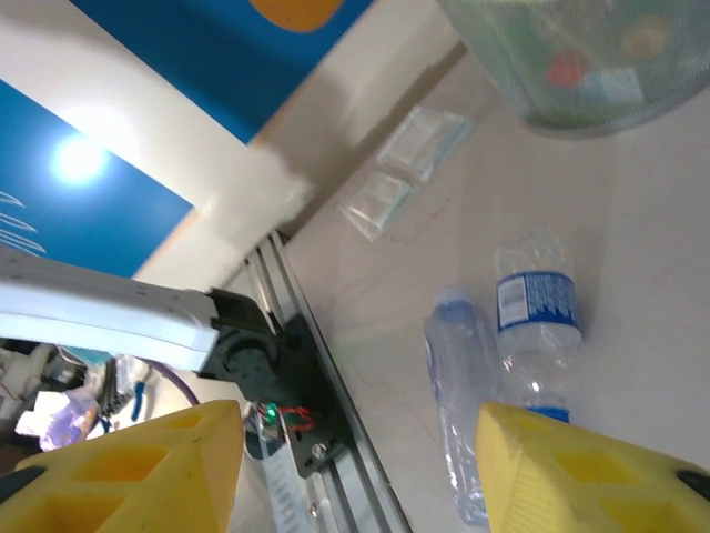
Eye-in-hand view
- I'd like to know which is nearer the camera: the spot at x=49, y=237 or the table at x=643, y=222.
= table at x=643, y=222
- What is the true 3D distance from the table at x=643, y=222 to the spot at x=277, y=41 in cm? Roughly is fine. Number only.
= 49
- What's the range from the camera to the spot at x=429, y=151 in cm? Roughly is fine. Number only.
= 56
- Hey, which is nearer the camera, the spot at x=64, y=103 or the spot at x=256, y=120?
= spot at x=64, y=103
